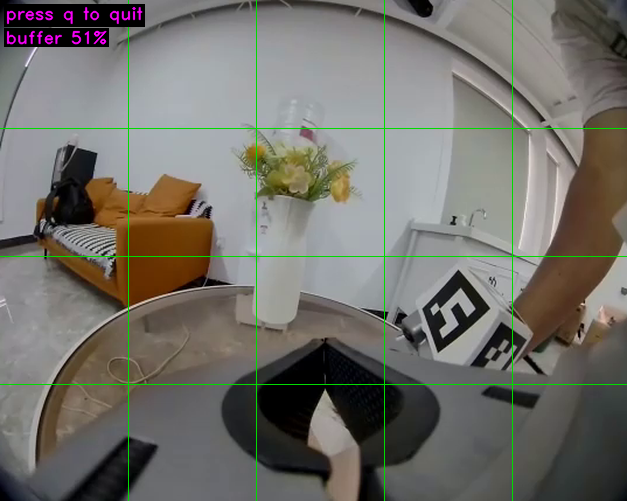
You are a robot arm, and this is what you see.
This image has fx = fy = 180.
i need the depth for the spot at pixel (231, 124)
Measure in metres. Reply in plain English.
The z-distance from the camera to the spot at pixel (231, 124) is 1.082 m.

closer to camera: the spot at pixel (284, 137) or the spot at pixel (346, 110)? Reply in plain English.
The spot at pixel (284, 137) and the spot at pixel (346, 110) differ in depth, and the closer of them is the spot at pixel (284, 137).

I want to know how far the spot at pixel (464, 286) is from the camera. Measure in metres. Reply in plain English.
Looking through the camera, the spot at pixel (464, 286) is about 0.111 m away.

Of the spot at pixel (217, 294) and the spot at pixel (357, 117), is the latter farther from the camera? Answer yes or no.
yes

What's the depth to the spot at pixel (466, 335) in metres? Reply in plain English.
The spot at pixel (466, 335) appears at a camera distance of 0.089 m.

